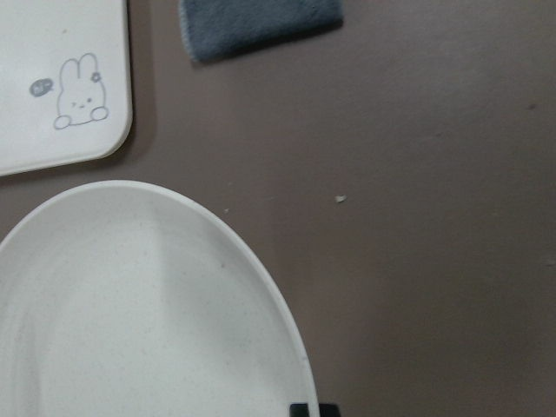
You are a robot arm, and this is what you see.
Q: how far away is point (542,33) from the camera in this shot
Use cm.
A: The camera is 24.4 cm from point (542,33).
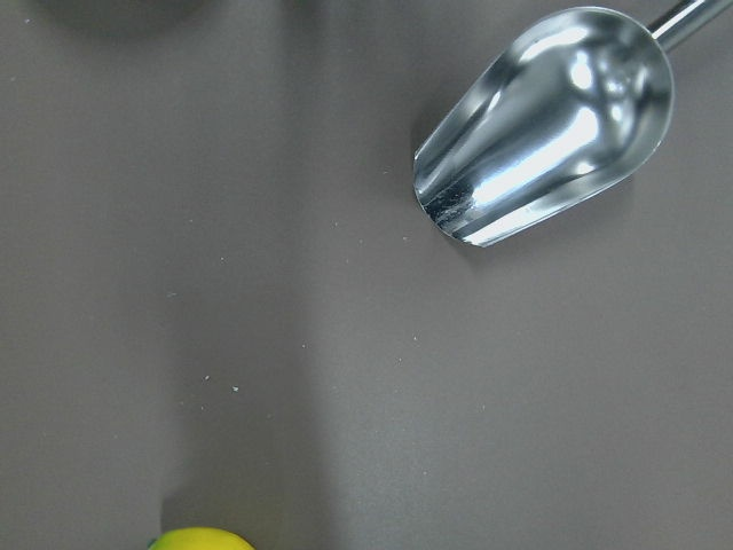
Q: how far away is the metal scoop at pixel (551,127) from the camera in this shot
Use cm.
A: The camera is 30.9 cm from the metal scoop at pixel (551,127).
